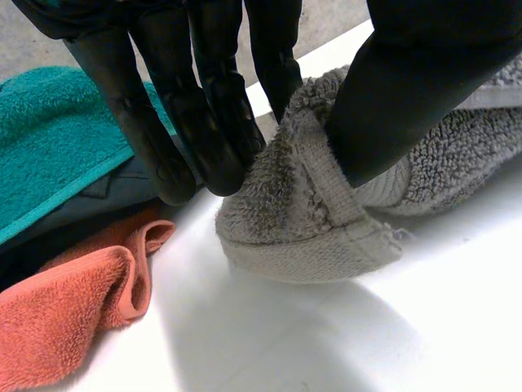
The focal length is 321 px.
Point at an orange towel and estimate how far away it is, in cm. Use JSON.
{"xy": [65, 310], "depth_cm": 17.1}
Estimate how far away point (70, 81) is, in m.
0.207
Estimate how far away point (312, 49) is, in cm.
72.1
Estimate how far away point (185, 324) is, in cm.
17.8
